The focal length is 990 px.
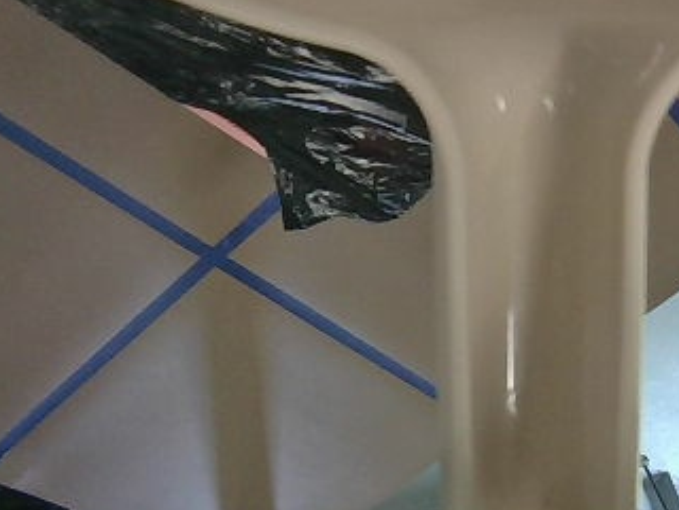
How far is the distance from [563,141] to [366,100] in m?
0.206

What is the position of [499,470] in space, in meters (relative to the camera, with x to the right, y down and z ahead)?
(0.024, 0.033, 0.147)

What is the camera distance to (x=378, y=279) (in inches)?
23.53

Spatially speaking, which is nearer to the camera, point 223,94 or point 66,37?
point 223,94

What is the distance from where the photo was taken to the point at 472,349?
14.7 centimetres

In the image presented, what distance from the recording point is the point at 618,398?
14.0 centimetres

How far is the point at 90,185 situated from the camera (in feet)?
1.770

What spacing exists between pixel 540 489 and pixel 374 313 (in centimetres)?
47.1

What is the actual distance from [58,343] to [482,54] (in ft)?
1.662

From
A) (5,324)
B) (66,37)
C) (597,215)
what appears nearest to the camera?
(597,215)

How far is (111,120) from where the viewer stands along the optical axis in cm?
51.6

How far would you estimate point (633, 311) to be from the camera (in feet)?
0.458

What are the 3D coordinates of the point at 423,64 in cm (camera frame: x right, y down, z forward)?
(1.3, -2.9, 15.2)

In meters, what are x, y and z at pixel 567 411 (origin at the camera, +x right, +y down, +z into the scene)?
(0.034, 0.023, 0.145)

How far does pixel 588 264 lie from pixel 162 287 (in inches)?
18.33

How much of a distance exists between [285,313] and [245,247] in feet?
0.189

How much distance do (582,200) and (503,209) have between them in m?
0.012

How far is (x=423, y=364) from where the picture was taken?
0.651 metres

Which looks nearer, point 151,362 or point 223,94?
point 223,94

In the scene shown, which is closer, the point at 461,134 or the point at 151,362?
the point at 461,134

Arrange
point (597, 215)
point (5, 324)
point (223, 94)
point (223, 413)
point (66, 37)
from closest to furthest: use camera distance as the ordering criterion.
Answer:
point (597, 215) < point (223, 94) < point (66, 37) < point (5, 324) < point (223, 413)

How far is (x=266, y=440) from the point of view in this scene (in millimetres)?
696

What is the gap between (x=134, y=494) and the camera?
28.51 inches
